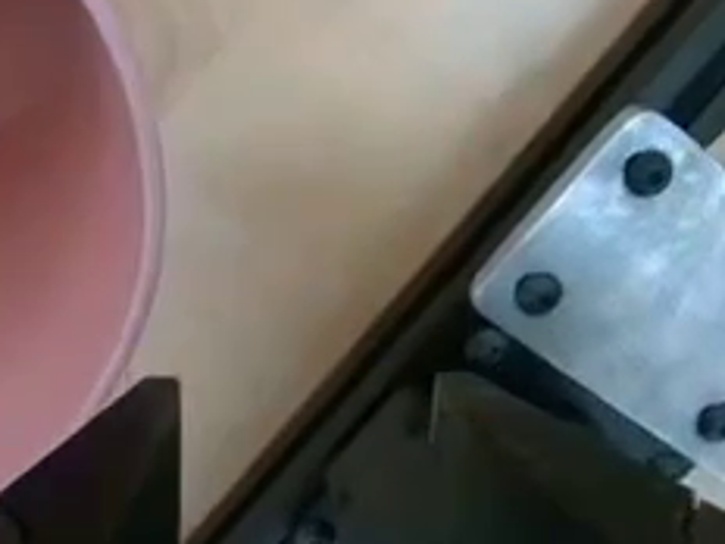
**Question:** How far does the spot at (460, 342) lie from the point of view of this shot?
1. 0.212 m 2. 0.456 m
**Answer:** 1.

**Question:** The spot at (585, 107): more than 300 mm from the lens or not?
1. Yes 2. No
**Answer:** 2.

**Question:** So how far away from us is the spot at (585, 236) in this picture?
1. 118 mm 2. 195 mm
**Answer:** 2.

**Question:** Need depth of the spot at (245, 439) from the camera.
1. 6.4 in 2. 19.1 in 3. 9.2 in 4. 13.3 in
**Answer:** 3.

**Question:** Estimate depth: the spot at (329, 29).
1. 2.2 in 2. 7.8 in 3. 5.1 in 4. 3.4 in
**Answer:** 2.

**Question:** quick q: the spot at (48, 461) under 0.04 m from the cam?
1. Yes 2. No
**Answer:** 2.

